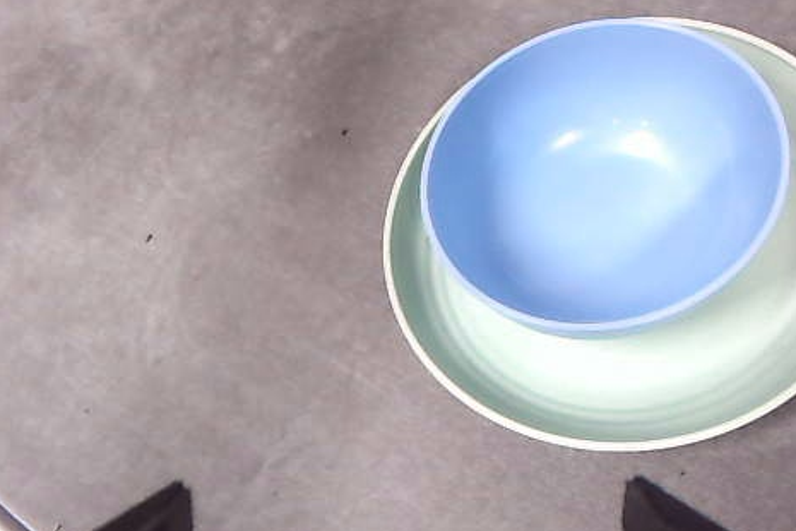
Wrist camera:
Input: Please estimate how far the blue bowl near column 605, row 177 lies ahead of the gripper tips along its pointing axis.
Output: 25.6 centimetres
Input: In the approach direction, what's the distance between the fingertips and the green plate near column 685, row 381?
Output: 17.5 centimetres
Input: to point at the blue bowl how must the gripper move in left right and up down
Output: 9.2 centimetres right, then 0.4 centimetres up
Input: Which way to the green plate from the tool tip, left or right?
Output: right
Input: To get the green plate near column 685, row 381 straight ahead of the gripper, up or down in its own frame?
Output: down
